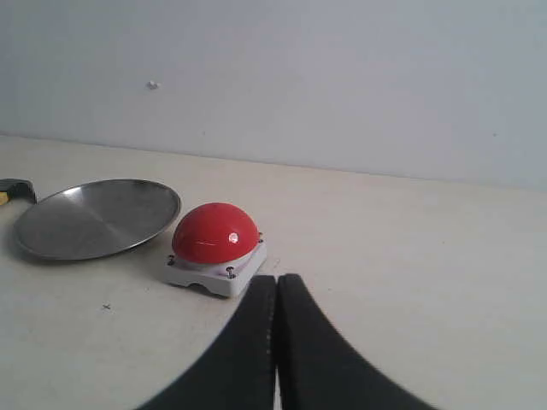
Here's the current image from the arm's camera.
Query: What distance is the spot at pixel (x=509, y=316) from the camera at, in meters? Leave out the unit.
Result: 0.393
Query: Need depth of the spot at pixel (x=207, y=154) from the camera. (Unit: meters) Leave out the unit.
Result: 0.765
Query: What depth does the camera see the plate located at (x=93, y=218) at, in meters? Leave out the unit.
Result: 0.564
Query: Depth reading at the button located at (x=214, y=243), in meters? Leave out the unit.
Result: 0.404
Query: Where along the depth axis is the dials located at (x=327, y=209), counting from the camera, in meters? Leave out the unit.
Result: not found
